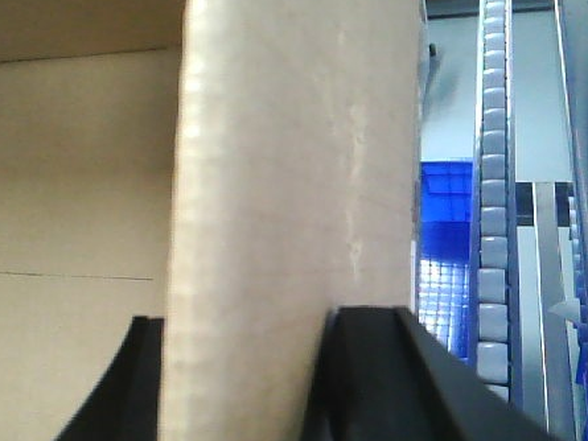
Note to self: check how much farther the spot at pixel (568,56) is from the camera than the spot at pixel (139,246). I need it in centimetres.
34.2 cm

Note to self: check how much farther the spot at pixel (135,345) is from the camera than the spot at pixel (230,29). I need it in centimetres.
2.4 cm

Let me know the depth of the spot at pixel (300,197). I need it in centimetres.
9.8 cm

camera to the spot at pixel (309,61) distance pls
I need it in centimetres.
10.3 cm

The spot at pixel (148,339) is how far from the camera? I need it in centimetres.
10.0 cm

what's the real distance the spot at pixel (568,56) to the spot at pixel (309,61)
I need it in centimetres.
67.2 cm

